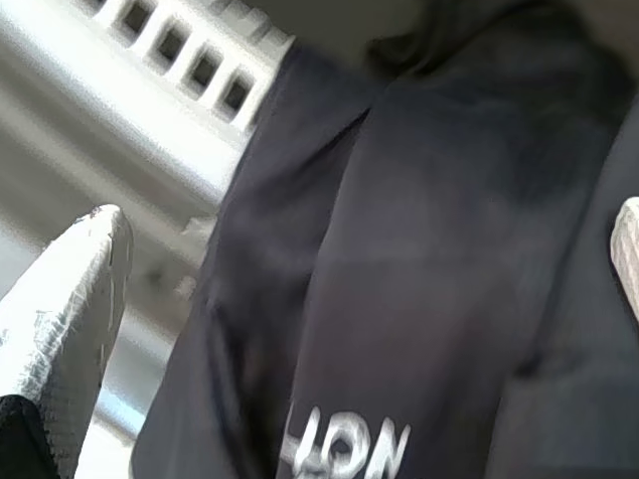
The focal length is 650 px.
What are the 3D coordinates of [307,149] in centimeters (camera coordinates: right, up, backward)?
(-0.2, 2.0, -14.4)

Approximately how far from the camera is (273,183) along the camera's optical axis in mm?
142

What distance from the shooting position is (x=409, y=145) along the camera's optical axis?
5.13 inches

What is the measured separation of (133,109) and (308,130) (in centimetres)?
3.8

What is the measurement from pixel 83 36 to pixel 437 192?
8.3 centimetres

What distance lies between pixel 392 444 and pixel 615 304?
46mm

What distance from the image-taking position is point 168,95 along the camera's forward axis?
0.146 m

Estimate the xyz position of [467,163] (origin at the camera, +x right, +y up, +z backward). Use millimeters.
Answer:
(28, 15, -126)

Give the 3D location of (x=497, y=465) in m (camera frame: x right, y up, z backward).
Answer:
(0.030, -0.038, -0.109)

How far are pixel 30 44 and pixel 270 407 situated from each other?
0.309ft

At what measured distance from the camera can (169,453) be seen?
16.8 centimetres

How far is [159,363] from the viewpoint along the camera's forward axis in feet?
0.648

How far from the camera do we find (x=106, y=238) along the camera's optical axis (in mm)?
103

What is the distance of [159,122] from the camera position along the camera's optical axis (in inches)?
5.66

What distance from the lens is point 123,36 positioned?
0.145 m

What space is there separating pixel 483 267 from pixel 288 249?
42 mm

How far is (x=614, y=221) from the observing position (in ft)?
0.376
